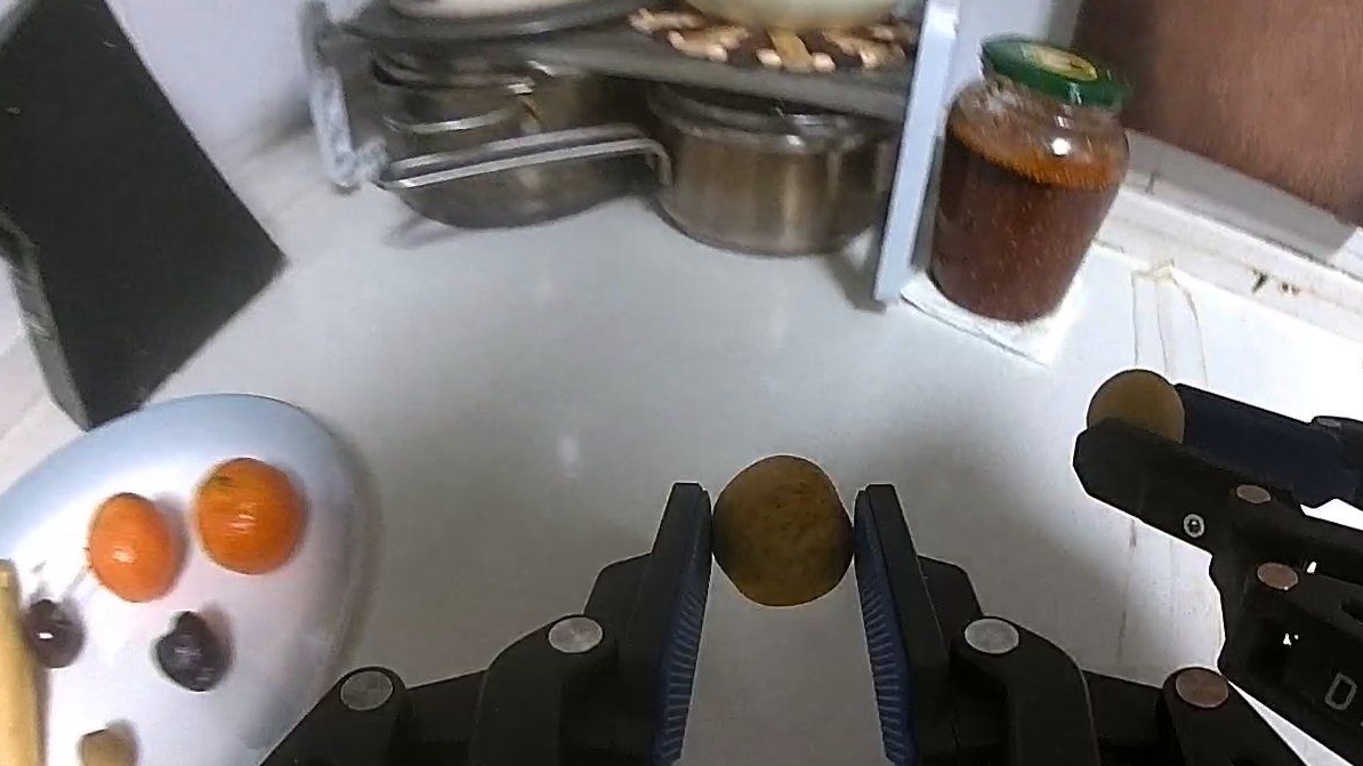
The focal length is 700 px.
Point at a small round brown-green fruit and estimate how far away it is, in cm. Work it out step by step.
Position in the image: (780, 517)
Edges: (747, 469), (813, 599)
Size in pixels = √((813 − 747)² + (599 − 469)²) = 146 px
Actual size ≈ 2.6 cm
Distance from the camera = focal length × actual size ÷ size in pixels = 700 × 2.6 ÷ 146 = 12.5 cm
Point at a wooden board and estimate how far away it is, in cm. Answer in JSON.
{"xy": [1199, 1], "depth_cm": 34.4}
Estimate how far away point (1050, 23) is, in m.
0.419
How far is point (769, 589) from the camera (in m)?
0.114
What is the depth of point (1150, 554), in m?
0.271
